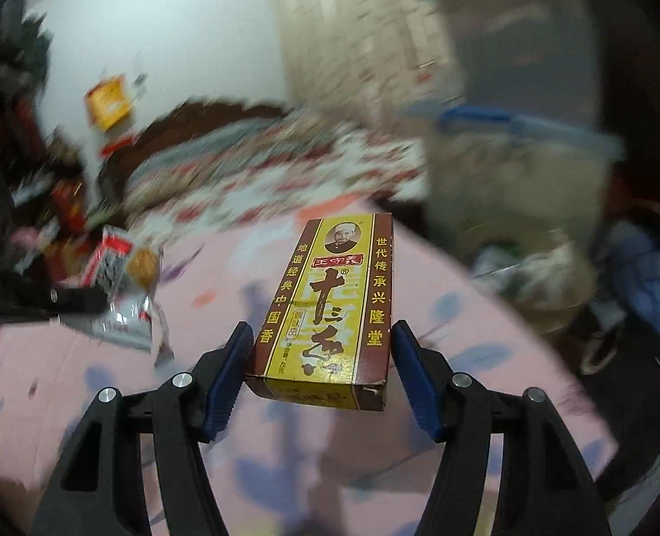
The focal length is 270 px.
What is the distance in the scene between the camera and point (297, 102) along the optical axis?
2.142 m

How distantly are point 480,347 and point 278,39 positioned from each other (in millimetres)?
2843

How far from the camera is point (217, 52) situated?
1.697 metres

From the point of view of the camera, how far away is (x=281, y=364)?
0.104 meters

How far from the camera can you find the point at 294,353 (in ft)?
0.353

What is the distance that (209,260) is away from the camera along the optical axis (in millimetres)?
408

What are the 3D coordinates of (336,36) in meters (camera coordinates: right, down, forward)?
(0.057, -1.532, 1.321)

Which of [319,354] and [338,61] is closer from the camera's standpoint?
[319,354]

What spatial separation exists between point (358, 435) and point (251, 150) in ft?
5.433

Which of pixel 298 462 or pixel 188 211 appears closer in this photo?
pixel 298 462

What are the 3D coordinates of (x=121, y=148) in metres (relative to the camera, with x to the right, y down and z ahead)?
(-1.726, -0.993, 1.597)

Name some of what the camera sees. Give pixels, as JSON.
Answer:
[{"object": "pink flowered sheet", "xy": [79, 376]}]

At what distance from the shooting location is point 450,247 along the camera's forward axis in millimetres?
602

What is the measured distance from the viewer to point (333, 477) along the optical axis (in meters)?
0.129

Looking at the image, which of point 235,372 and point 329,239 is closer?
point 235,372

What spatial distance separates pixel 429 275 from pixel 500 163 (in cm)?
28.2

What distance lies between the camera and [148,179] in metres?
1.306

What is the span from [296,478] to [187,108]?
8.203 ft
